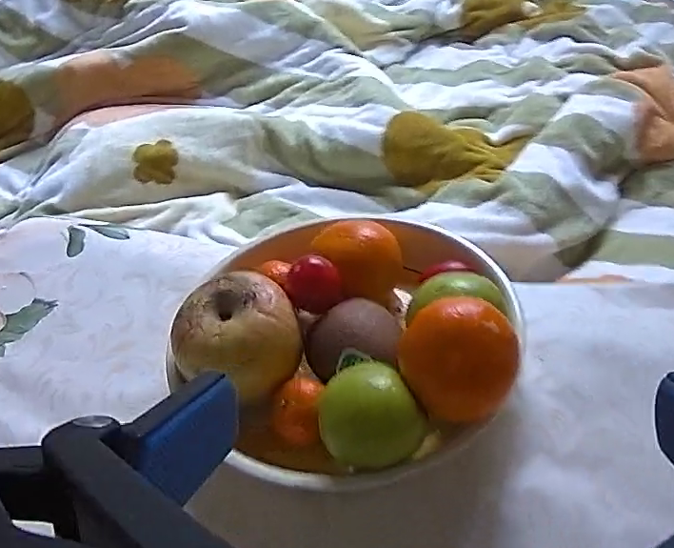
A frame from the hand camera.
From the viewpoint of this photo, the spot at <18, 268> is 0.521 m away.
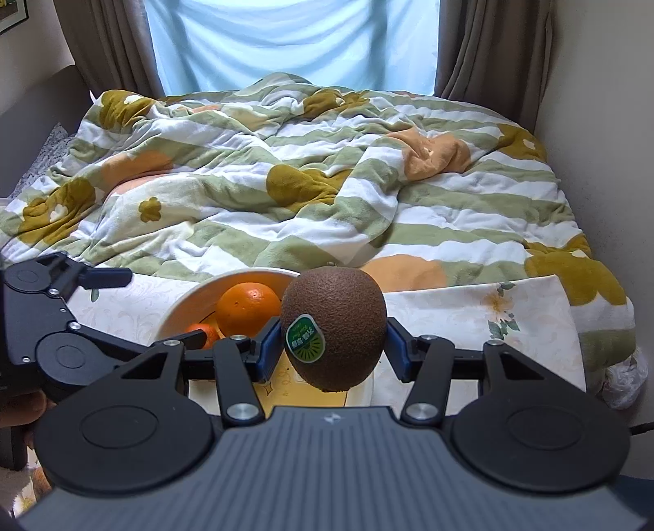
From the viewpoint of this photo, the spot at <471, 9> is 0.753 m away.
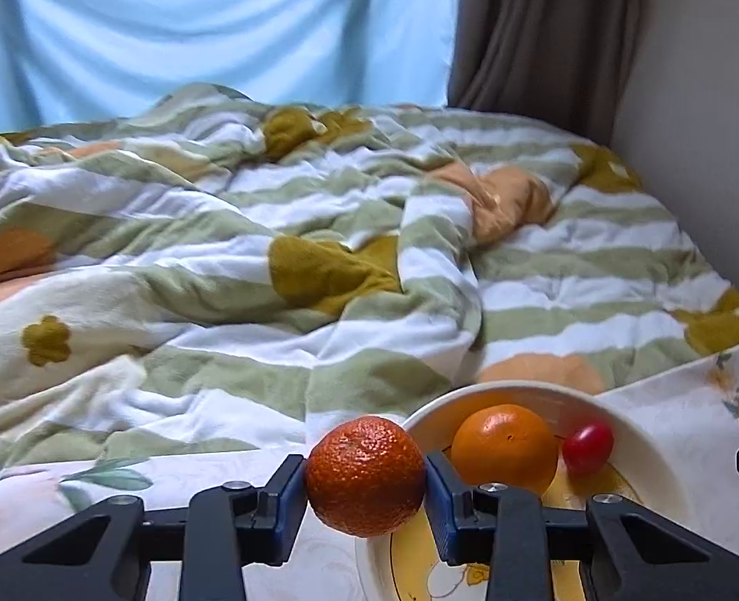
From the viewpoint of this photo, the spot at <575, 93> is 1.286 m away.
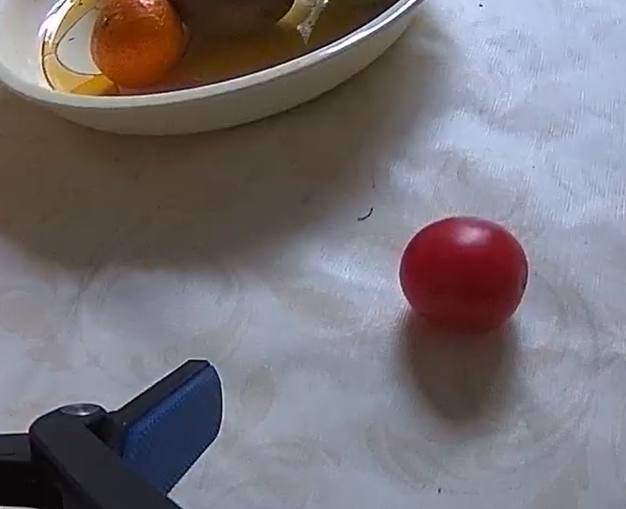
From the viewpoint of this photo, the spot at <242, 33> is 0.247 m away.
